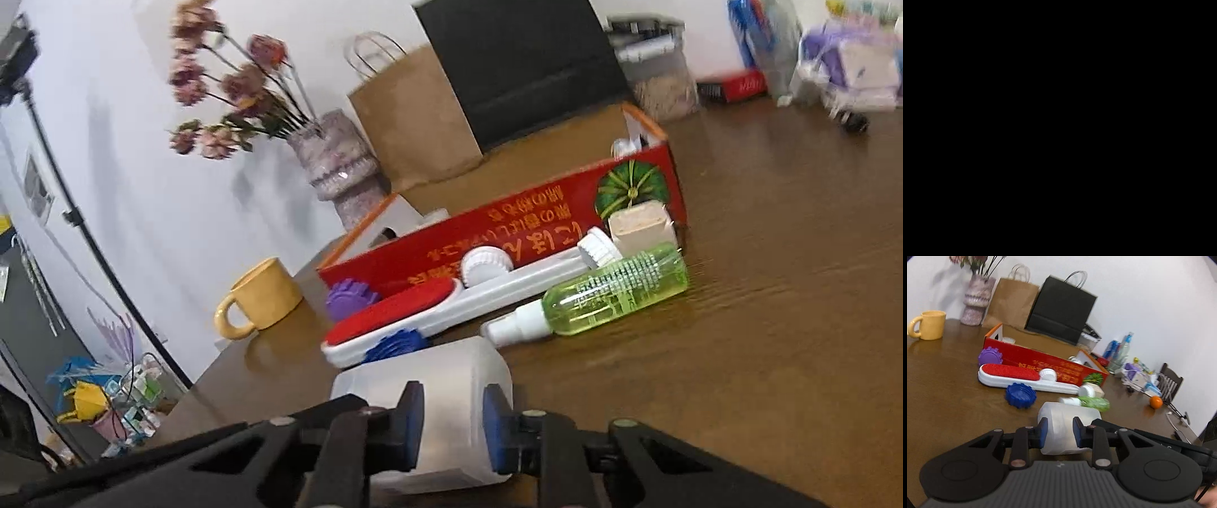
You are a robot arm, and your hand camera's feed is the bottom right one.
<question>I need the actual distance from the black paper bag at x=1062, y=312 to the round purple cap at x=990, y=357, not the on-screen one. (in cm) Just the number.</question>
<answer>45.4</answer>
<question>Does the long cardboard box at x=1042, y=364 sit beyond the 60 centimetres mark from the camera?</question>
<answer>no</answer>
<question>For point x=1125, y=450 and the round blue cap at x=1020, y=395, whose distance to the camera is larger?</question>
<answer>round blue cap at x=1020, y=395</answer>
<question>In terms of depth, which comes first from the camera: the black paper bag at x=1062, y=312 or the round purple cap at x=990, y=357?</question>
<answer>round purple cap</answer>
<question>Range to the brown paper bag at x=1011, y=302, in cm? Just the number.</question>
<answer>56.2</answer>
<question>Which is nearer to us in this shot, the bench at x=945, y=391 or point x=958, y=292?</question>
<answer>bench at x=945, y=391</answer>
<question>For this photo, is point x=951, y=433 or point x=966, y=315 closer to the camera?</question>
<answer>point x=951, y=433</answer>
